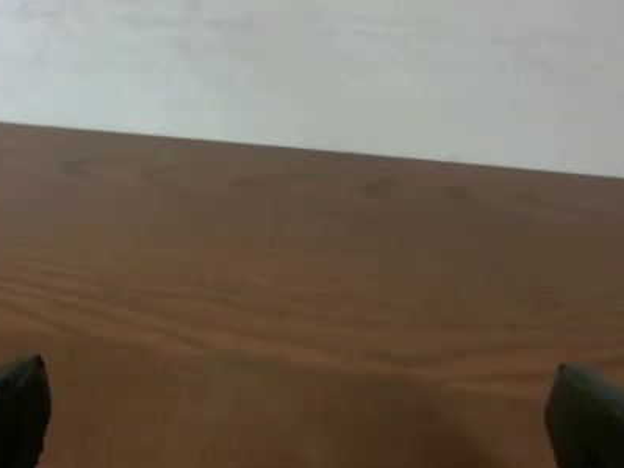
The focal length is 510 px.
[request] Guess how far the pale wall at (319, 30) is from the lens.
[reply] Estimated at 546 mm.
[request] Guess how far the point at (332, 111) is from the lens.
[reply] Estimated at 592 mm.
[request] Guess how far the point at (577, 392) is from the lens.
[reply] Estimated at 89 mm.
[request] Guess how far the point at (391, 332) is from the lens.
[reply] Estimated at 357 mm.
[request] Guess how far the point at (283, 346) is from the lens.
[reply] Estimated at 340 mm.
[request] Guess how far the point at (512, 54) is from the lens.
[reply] Estimated at 537 mm.
